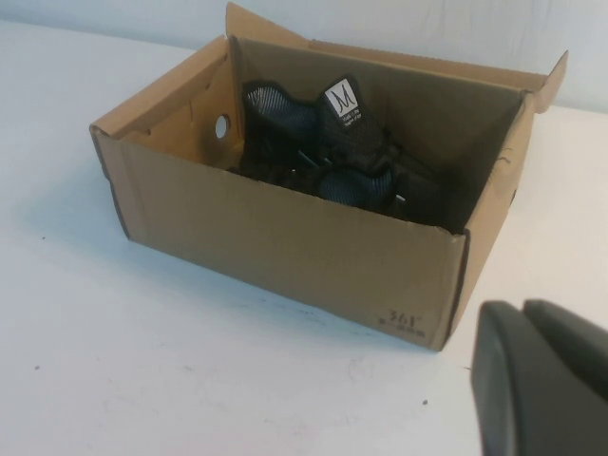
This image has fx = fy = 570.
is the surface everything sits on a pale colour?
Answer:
yes, the surface is pale.
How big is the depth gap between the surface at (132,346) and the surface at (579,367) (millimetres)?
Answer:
How much farther the surface at (132,346) is than the surface at (579,367) from the camera: 369 mm.
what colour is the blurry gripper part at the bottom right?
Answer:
dark grey
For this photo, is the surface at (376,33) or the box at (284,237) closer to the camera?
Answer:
In the depth comparison of the surface at (376,33) and the box at (284,237), the closer one is the box at (284,237).
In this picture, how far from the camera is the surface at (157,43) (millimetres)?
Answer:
The surface at (157,43) appears at a camera distance of 907 mm.
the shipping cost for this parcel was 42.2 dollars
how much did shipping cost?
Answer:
42.2 dollars
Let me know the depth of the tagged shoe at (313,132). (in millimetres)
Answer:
The photo places the tagged shoe at (313,132) at a depth of 547 mm.
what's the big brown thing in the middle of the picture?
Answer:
an open cardboard box
